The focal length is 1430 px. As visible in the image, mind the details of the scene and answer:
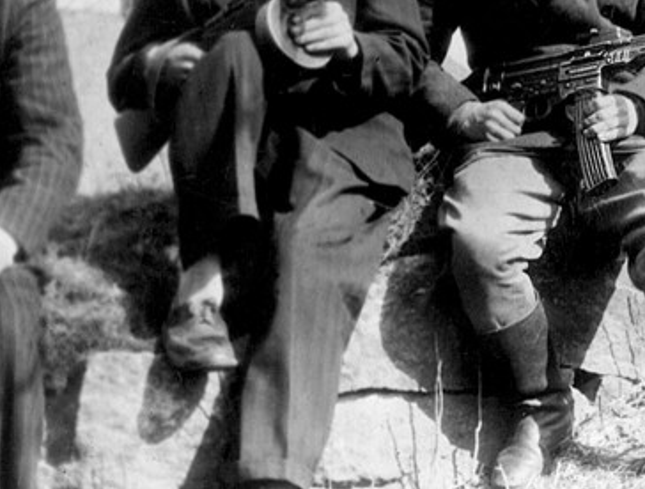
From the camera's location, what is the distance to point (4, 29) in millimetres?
3705

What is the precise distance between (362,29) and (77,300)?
47.1 inches

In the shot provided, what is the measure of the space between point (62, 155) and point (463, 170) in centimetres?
133

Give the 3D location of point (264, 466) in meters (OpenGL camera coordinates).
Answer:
(-0.15, -0.58, -3.77)

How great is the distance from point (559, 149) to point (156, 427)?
1.52 meters

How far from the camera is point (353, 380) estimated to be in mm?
4255

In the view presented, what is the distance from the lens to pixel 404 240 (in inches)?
179

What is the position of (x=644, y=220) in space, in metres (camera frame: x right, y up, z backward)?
(0.94, 0.07, -4.22)

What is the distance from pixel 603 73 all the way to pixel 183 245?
1.43 metres

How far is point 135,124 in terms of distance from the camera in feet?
13.9

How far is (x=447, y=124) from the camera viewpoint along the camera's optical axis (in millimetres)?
4560

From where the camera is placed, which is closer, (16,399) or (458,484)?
(16,399)

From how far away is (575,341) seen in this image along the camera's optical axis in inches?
176

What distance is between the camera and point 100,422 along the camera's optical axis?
13.1ft

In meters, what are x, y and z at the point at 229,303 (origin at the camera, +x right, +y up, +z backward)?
(-0.26, -0.17, -4.06)

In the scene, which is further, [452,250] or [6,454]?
[452,250]

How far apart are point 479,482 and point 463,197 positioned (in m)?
0.85

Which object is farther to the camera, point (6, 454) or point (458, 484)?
point (458, 484)

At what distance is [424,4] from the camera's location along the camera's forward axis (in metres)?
4.72

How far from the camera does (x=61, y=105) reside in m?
3.70

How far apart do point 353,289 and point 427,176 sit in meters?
0.87
